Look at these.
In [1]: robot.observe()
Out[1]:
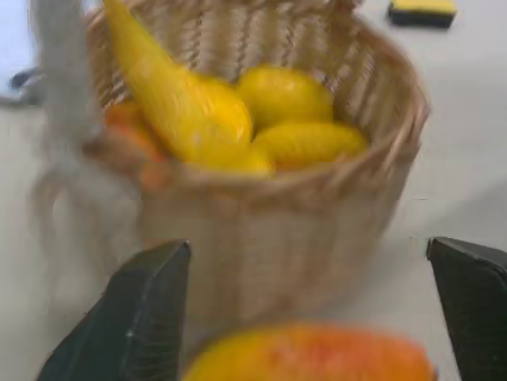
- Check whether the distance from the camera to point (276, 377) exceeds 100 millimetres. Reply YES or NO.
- YES
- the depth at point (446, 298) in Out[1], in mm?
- approximately 93 millimetres
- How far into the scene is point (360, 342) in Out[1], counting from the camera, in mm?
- approximately 206 millimetres
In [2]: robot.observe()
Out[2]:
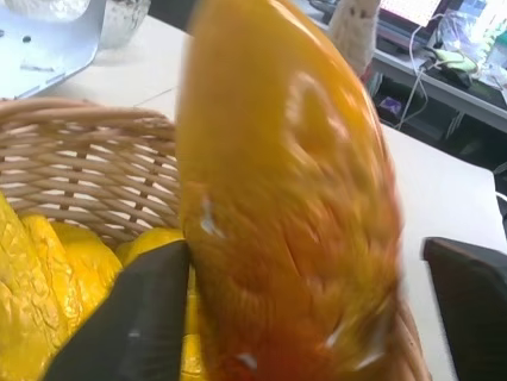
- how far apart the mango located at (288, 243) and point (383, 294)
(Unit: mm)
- approximately 20 millimetres
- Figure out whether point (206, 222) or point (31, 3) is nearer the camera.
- point (206, 222)
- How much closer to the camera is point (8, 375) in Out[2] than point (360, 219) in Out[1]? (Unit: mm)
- 73 millimetres
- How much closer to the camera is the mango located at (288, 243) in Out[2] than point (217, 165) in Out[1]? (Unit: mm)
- 191 millimetres
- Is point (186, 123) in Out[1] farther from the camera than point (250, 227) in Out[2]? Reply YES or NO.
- YES
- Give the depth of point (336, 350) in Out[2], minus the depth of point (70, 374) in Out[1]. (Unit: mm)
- 22 millimetres
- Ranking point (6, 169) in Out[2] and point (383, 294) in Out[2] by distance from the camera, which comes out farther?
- point (6, 169) in Out[2]
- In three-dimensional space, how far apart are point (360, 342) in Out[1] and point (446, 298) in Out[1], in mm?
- approximately 123 millimetres
